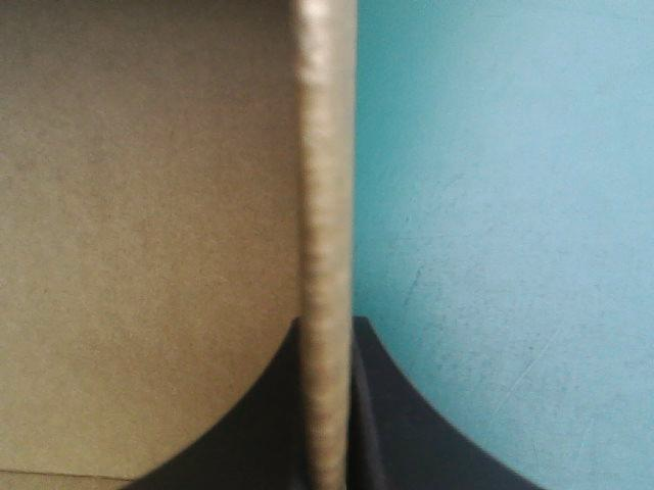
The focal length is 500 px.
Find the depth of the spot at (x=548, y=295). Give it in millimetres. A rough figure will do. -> 319 millimeters
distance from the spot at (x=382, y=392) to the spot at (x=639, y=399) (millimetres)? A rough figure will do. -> 276 millimeters
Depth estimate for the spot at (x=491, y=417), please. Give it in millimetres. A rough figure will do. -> 304 millimeters
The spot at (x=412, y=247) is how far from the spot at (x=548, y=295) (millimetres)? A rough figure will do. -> 90 millimeters
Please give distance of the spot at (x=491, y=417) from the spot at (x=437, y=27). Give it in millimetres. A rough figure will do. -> 287 millimeters
